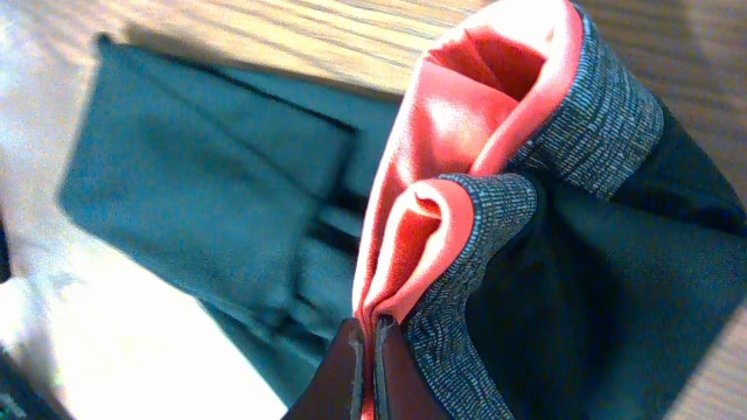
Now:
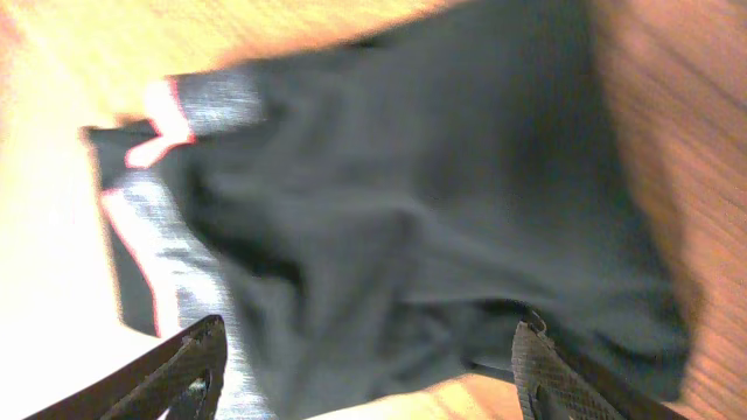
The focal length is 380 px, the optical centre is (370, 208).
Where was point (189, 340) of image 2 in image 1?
on the gripper
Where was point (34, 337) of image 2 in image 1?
[142, 318]
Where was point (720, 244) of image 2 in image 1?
out of view
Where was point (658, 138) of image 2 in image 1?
out of view
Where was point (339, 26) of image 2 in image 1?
out of view
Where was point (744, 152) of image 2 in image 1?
out of view
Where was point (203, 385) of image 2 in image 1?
on the gripper
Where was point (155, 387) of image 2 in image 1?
on the gripper
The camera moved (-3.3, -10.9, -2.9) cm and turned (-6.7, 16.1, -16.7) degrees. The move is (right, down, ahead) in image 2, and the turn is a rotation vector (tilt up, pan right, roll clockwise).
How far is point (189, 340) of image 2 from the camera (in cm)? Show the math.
In image 1: it moves with the camera, so can't triangulate
Depth by eye: about 7.7 cm
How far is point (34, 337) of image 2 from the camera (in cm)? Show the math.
In image 1: (142, 318)
Lens distortion: small
Corrected for the turn = (142, 318) rotated by (6.7, -16.1, 16.7) degrees = (-54, 190)
Parallax in y = 190 - 337 = -147 px
Pixels from centre = 190 - 208 = -18 px
Depth = (focal length * move down - pixels from centre * move ahead) / parallax = (380 * (-10.9) - (-18) * (-2.9)) / (-147) = (-4142 - 52.2) / (-147) = -4194.2 / (-147) = 28.5 cm
